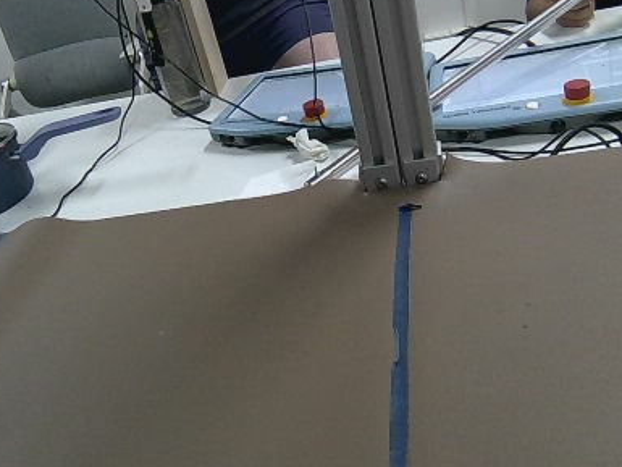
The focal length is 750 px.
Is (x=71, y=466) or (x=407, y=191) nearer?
(x=71, y=466)

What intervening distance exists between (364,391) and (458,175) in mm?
254

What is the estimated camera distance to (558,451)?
1.207 ft

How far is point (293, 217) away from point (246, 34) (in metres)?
0.94

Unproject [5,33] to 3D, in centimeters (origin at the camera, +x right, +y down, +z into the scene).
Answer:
(-99.0, -65.0, 238.1)

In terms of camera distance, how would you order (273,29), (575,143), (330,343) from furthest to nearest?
(273,29)
(575,143)
(330,343)

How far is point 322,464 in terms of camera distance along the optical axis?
15.45 inches

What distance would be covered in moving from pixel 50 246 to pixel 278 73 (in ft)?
2.03

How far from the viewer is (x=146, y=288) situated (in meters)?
0.58

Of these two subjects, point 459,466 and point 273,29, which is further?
point 273,29

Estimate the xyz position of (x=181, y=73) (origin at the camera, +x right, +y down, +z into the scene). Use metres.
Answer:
(-0.208, -0.258, 1.193)

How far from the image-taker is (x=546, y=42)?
1125mm

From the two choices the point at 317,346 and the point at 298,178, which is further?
the point at 298,178

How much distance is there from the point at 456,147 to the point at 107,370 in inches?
21.17

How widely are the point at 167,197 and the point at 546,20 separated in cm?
56.7

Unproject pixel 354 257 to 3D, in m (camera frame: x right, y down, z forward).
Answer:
(0.032, 0.018, 0.556)

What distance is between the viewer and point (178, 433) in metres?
0.44

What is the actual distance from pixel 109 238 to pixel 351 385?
0.32m

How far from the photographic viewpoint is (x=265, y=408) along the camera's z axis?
0.44 meters

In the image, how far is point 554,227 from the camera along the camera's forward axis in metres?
0.53

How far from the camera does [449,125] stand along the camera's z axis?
90.0 cm

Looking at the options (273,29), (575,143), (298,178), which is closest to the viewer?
(575,143)

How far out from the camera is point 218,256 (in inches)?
23.63
